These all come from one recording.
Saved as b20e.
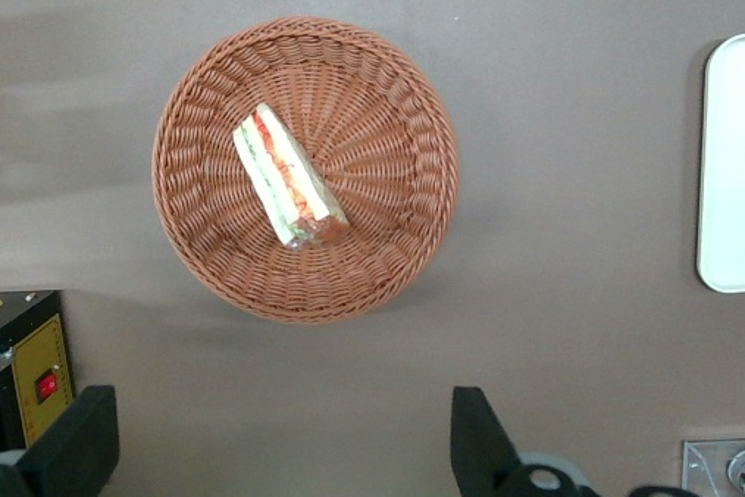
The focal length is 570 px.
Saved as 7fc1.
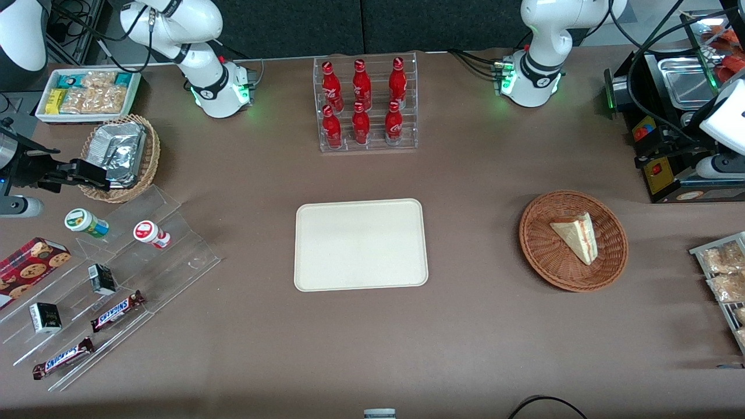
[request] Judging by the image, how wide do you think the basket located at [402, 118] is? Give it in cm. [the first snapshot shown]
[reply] 29.4
